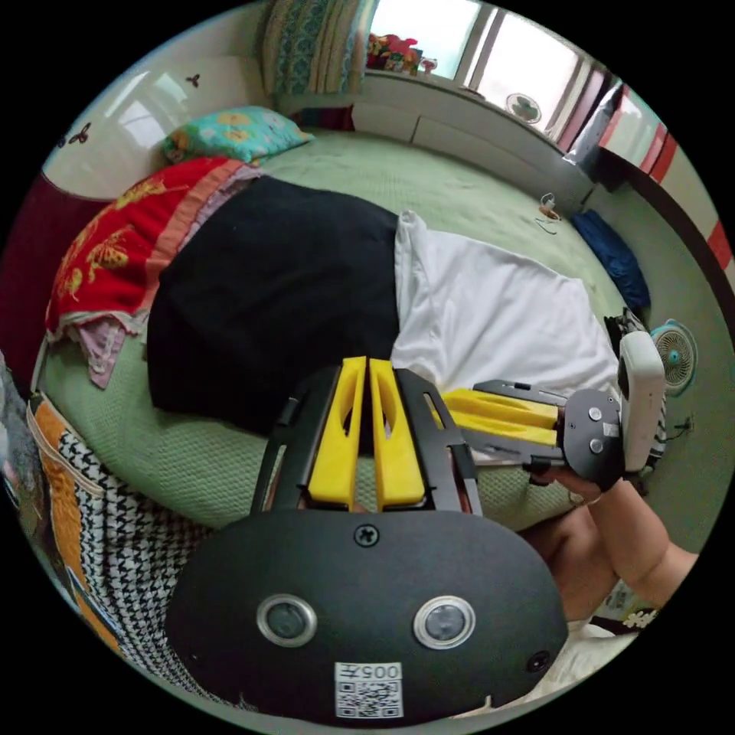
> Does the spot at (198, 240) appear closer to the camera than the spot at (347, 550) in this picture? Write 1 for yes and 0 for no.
0
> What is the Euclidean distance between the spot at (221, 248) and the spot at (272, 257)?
Roughly 0.071 m.
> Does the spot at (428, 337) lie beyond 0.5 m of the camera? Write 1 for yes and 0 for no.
0
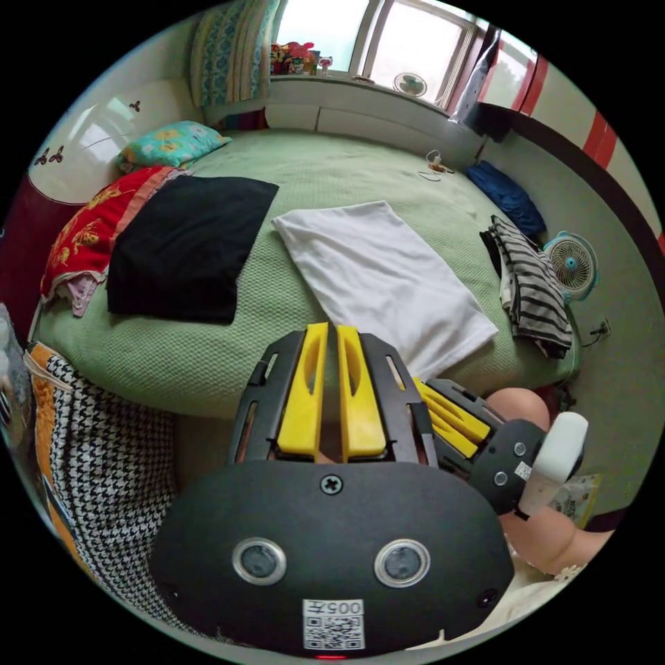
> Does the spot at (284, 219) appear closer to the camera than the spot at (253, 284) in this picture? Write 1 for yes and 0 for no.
0
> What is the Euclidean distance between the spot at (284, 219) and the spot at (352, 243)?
Roughly 0.166 m.
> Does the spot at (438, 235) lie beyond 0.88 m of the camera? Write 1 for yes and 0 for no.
0
